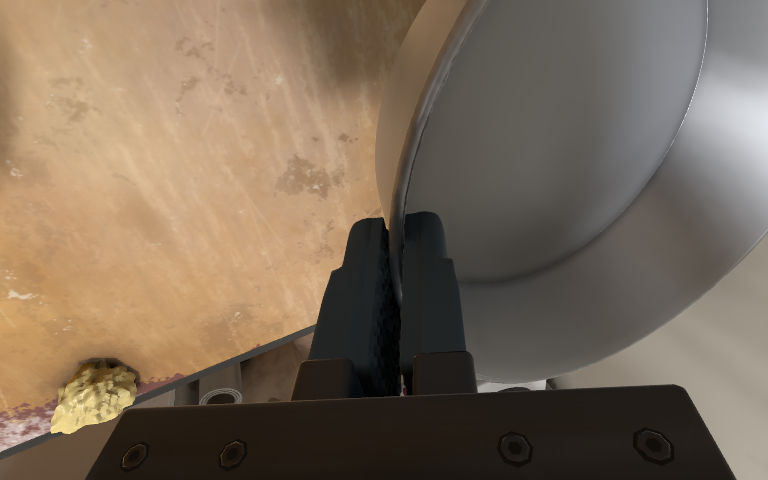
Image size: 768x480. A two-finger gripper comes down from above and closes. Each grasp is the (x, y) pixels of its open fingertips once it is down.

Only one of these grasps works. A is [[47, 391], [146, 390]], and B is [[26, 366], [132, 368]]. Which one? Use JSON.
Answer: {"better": "A", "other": "slips"}

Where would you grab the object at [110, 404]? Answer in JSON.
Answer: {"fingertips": [[41, 386], [152, 389]]}

